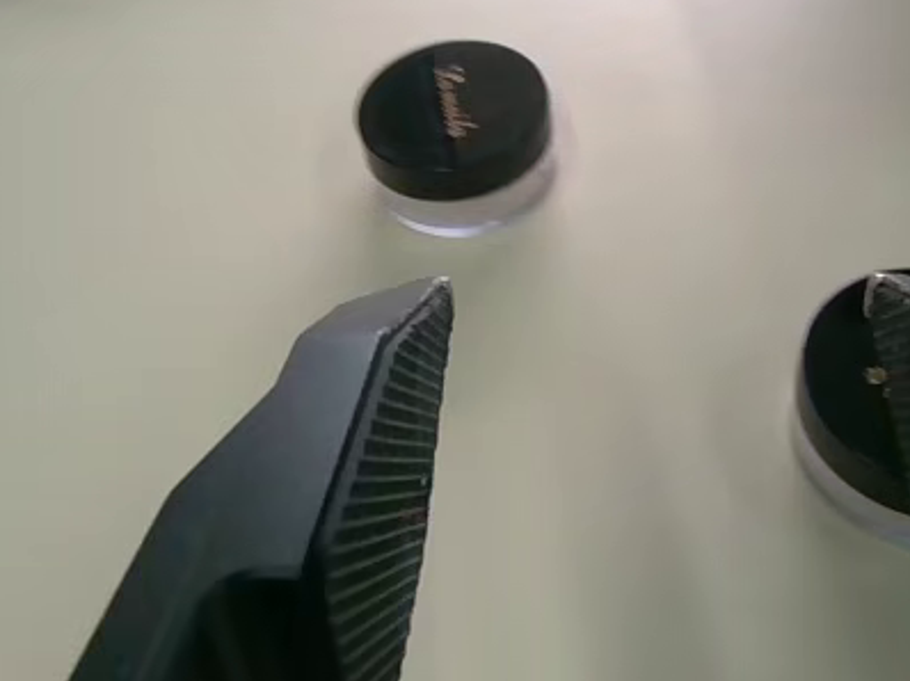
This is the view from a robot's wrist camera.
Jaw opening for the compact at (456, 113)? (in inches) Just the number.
1.9
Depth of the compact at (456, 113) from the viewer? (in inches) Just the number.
9.1
